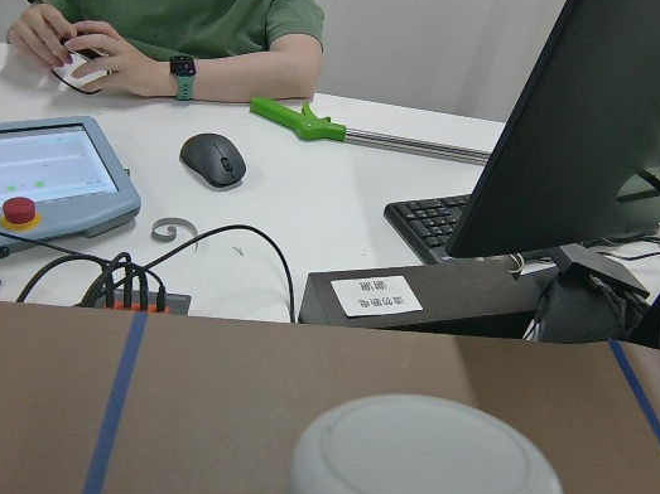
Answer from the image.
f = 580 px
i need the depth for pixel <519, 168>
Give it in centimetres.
Approximately 46.3 cm.
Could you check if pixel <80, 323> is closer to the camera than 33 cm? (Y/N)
N
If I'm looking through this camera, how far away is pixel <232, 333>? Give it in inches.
That's 17.5 in.
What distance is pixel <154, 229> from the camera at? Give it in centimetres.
Close to 67.9 cm.
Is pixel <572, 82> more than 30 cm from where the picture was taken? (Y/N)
Y
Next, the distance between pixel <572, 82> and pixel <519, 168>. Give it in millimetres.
The distance is about 78 mm.
